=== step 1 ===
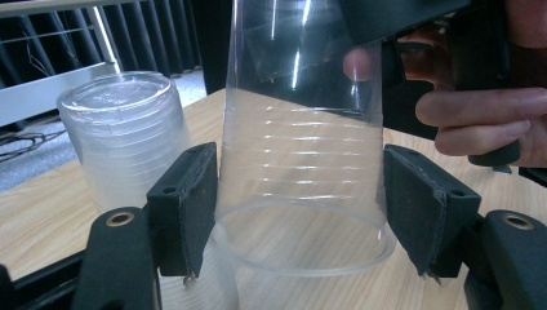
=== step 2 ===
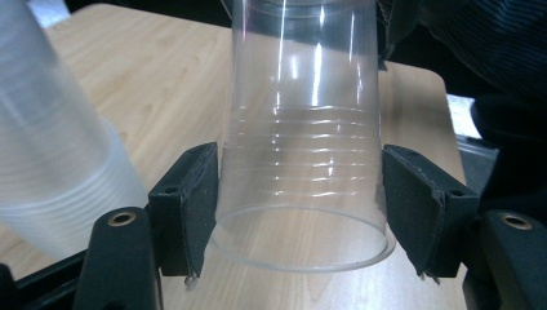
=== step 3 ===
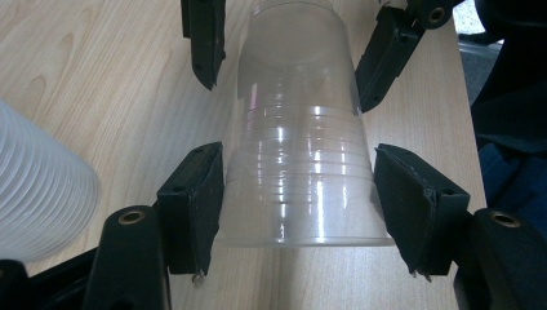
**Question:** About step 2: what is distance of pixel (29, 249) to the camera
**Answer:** About 20.6 centimetres.

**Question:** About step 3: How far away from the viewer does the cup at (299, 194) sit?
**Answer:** About 8.0 centimetres.

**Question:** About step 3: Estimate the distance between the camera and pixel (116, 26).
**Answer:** About 25.5 centimetres.

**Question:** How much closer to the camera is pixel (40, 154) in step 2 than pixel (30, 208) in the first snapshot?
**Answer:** 20.8 centimetres.

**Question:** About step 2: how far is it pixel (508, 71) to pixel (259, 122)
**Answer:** About 28.3 centimetres.

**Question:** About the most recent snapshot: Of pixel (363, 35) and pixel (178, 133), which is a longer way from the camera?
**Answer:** Pixel (363, 35).

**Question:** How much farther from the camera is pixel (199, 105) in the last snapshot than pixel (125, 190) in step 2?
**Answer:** 4.5 centimetres.

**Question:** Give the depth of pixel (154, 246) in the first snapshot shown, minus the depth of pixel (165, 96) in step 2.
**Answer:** -27.4 centimetres.

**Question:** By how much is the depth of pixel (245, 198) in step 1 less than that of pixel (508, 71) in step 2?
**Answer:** 17.0 centimetres.

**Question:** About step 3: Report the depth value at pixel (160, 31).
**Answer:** About 25.3 centimetres.

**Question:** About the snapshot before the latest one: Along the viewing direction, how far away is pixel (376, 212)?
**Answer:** About 8.7 centimetres.

